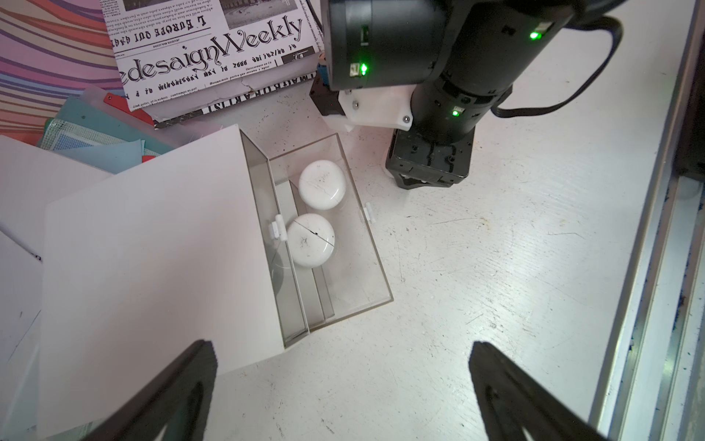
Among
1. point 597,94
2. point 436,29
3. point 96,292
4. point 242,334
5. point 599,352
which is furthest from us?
point 597,94

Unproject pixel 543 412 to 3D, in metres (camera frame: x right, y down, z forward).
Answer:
(0.050, 0.048, 0.065)

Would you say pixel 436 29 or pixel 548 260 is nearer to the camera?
pixel 436 29

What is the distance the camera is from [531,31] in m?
0.12

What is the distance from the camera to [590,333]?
0.25m

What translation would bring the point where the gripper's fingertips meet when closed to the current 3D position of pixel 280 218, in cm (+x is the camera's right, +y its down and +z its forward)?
(-5.6, -4.9, 9.6)

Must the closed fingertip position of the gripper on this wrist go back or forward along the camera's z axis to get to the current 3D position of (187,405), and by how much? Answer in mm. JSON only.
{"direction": "back", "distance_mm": 18}

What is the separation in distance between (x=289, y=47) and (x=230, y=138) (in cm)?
20.4

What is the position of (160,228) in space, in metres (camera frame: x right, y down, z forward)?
(-0.138, 0.008, 0.176)

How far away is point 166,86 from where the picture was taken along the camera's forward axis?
0.30 meters

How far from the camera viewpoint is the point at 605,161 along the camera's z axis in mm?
284

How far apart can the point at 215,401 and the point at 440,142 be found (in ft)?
1.14

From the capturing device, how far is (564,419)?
0.06 m

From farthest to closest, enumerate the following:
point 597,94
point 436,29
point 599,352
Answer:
point 597,94, point 599,352, point 436,29

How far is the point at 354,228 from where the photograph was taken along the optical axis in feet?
1.00

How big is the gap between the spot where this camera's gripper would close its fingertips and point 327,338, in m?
0.20

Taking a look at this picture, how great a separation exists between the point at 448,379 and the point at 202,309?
0.783 feet

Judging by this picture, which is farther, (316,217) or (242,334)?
(316,217)

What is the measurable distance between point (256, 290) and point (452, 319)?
0.688ft

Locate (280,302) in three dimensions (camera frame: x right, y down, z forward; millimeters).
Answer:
(-47, 52, 159)

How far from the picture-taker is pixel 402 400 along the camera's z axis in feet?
0.83

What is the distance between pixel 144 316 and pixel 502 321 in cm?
31.4

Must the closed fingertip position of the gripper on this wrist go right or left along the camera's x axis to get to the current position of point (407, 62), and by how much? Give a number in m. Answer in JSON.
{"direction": "right", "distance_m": 0.028}

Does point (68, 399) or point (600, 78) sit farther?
point (600, 78)

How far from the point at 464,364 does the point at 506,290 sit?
0.09 metres

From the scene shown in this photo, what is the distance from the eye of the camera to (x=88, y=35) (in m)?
0.36

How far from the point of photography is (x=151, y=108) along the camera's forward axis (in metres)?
0.31
